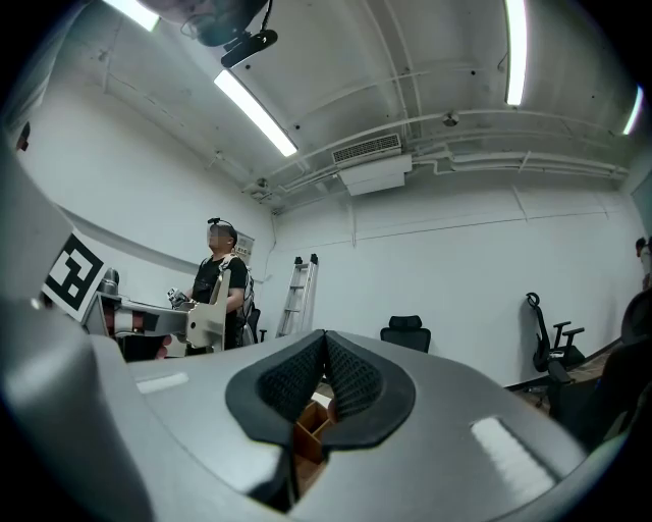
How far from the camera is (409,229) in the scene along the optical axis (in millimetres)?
6737

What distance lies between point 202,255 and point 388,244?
9.497 metres

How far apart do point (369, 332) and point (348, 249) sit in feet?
13.732

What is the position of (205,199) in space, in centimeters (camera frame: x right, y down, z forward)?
(-644.7, -335.8, 700.5)

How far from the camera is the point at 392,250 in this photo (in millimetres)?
6844

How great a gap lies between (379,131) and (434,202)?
4.416 m

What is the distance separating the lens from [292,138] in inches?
264.71

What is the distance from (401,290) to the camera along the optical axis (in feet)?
19.971

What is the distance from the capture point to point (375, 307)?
20.909ft

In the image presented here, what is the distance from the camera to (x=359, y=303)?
22.236 feet

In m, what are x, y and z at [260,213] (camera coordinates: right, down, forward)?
(-4.436, -3.340, 10.392)

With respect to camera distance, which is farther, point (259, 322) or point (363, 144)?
point (259, 322)

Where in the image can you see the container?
(309, 425)

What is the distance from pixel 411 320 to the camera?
5018 millimetres

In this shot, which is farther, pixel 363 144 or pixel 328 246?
pixel 328 246

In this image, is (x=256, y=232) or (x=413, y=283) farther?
(x=256, y=232)

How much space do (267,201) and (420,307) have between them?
36.598 ft

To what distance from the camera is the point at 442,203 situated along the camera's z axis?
621.6cm
